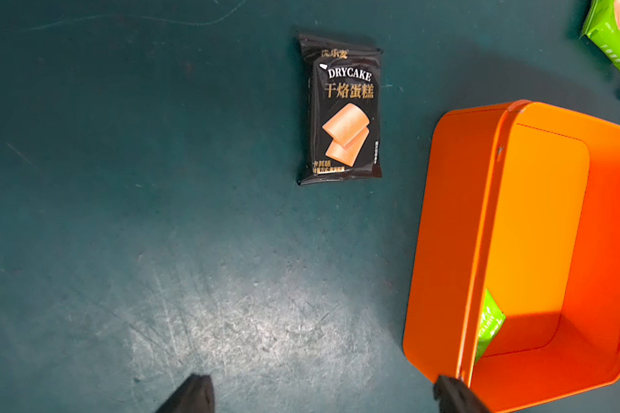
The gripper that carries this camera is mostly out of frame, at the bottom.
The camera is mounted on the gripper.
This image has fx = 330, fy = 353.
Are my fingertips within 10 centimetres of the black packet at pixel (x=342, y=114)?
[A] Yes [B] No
[B]

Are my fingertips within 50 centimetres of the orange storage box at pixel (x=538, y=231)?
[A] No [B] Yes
[B]

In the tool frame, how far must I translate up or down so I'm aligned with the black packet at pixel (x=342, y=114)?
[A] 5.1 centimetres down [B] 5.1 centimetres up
[B]

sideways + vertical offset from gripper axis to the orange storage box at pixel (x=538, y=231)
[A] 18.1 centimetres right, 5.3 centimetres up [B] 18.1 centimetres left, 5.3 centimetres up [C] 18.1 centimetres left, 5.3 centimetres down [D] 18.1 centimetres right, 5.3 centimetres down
[D]

